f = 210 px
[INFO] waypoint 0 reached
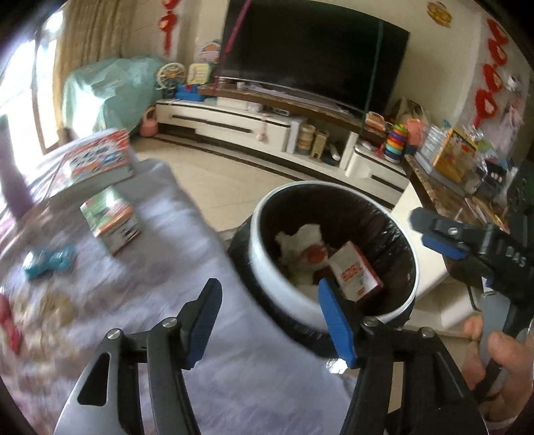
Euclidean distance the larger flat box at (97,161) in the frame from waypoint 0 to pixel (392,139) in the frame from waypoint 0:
1166 millimetres
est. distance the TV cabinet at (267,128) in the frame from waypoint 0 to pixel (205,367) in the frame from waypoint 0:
1145 millimetres
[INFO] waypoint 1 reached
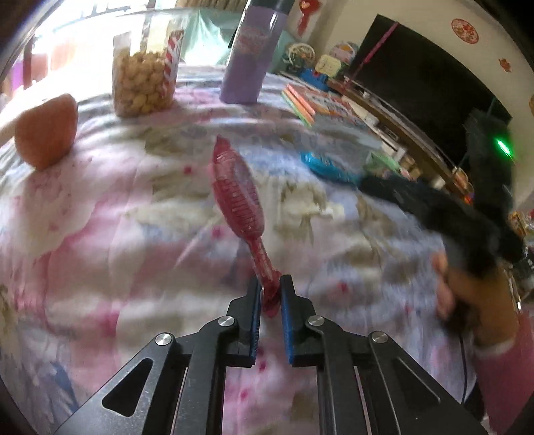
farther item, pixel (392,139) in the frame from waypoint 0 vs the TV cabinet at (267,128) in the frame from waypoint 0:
the TV cabinet at (267,128) in the frame from waypoint 0
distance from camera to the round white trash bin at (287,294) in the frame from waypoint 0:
149 millimetres
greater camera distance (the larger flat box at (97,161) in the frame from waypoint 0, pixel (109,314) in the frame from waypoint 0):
the larger flat box at (97,161) in the frame from waypoint 0
